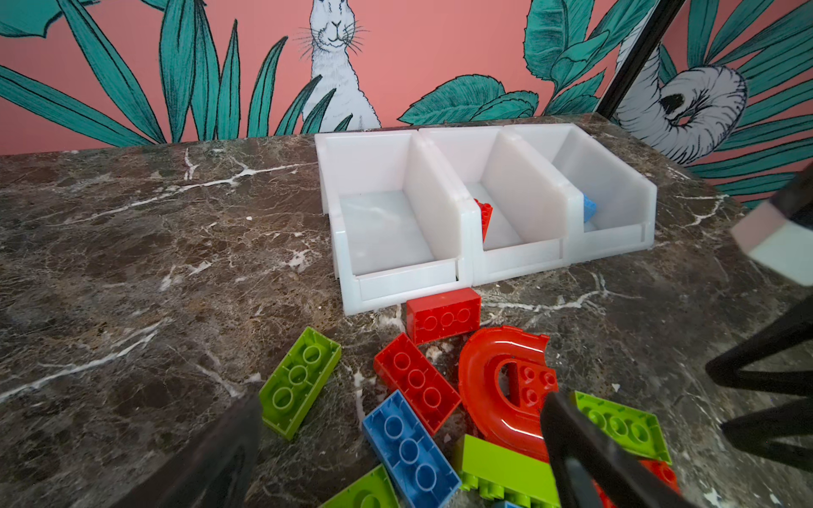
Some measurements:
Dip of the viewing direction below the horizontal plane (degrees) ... 48
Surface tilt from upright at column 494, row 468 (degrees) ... 88
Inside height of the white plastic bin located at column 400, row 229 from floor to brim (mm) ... 77
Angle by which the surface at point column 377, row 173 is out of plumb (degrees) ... 0
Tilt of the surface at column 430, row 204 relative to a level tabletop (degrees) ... 90
